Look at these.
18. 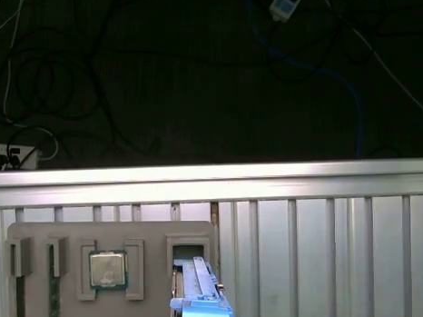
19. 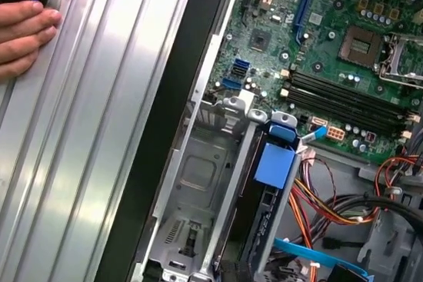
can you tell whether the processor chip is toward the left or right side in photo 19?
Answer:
right
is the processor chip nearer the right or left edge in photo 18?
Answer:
left
